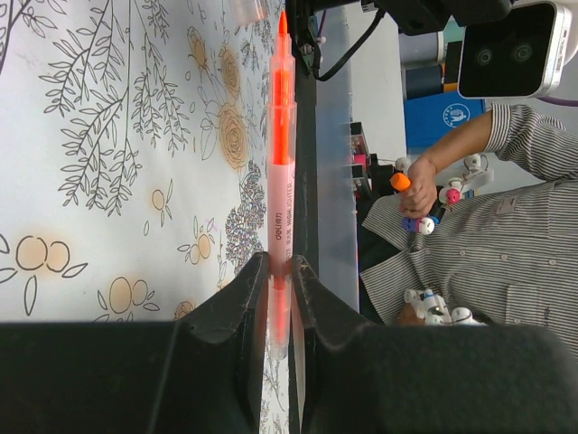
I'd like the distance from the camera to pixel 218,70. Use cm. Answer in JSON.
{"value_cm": 21.0}
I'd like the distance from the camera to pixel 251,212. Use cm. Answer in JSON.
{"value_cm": 24.5}
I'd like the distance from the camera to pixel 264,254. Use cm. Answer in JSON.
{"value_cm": 14.6}
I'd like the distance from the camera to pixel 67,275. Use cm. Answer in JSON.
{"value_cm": 10.7}
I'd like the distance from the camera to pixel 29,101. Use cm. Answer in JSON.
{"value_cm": 9.9}
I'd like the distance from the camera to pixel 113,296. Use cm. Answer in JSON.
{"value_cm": 12.4}
